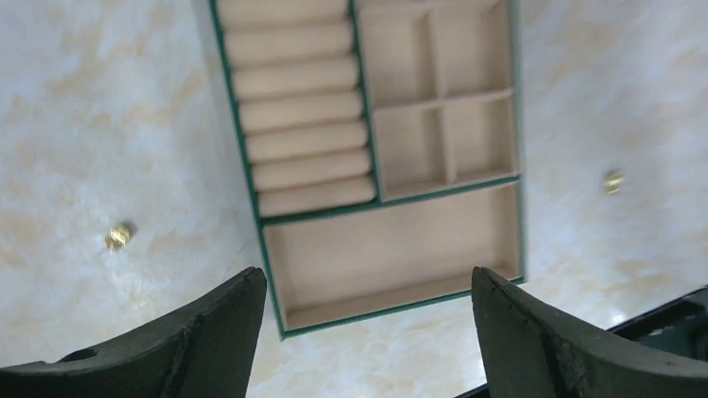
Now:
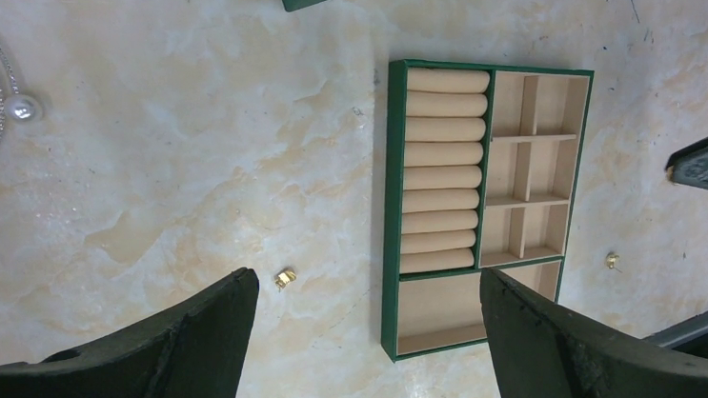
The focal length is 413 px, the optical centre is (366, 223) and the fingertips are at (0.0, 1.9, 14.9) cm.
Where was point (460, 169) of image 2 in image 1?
[323, 61]
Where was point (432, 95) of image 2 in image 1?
out of view
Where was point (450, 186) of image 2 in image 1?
[311, 86]
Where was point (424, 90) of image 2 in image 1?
out of view
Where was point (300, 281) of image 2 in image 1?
[143, 241]
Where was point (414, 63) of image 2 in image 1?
out of view
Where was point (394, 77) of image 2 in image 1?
out of view
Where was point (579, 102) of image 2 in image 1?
out of view
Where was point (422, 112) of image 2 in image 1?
out of view
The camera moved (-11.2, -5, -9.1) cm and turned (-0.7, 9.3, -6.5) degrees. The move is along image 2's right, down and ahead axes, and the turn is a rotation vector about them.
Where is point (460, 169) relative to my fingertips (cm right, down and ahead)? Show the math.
In image 1: (323, 61)
Lens distortion: small
Without the rotation = (323, 61) rotated by (0.7, -9.3, 6.5) degrees = (273, 43)
Disparity in x = 273 - 460 = -187 px
Pixels from centre = 273 - 366 = -93 px
Depth = (focal length · move right - pixels from centre · move ahead) / disparity = (413 · (-11.2) - (-93) · (-9.1)) / (-187) = (-4625.6 - 846.3) / (-187) = -5471.9 / (-187) = 29.3 cm
Right of the camera = (x - centre x) · depth / focal length = (460 - 366) · 29.3 / 413 = 6.7 cm
Down from the camera = (y - centre y) · depth / focal length = (169 - 223) · 29.3 / 413 = -3.8 cm
From the fingertips = (right, down, depth) - fingertips = (6.7, -3.8, 29.3) - (0.0, 1.9, 14.9) = (6.7, -5.7, 14.4) cm
If I closed now, would that point be between the fingertips? no
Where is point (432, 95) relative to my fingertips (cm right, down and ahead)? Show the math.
In image 1: out of view, so can't triangulate
Depth ≈ 27.0 cm
Right of the camera = (x - centre x) · depth / focal length = (432 - 366) · 27.0 / 413 = 4.3 cm
Down from the camera = (y - centre y) · depth / focal length = (95 - 223) · 27.0 / 413 = -8.4 cm
From the fingertips = (right, down, depth) - fingertips = (4.3, -8.4, 27.0) - (0.0, 1.9, 14.9) = (4.3, -10.3, 12.1) cm
If I closed now, would that point be between the fingertips? no
